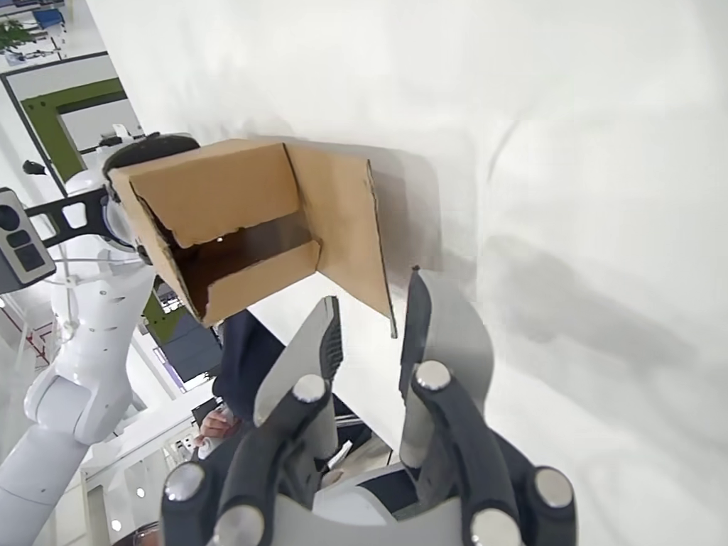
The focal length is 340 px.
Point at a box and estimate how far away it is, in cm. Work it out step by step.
Position in the image: (236, 220)
Endpoints: (250, 304), (259, 141)
Size in pixels = √((259 − 250)² + (304 − 141)²) = 163 px
Real size ≈ 8.1 cm
Distance = focal length × real size ÷ size in pixels = 340 × 8.1 ÷ 163 = 16.9 cm
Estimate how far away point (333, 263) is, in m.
0.184
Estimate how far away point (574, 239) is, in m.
0.089
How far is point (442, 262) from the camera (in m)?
0.139
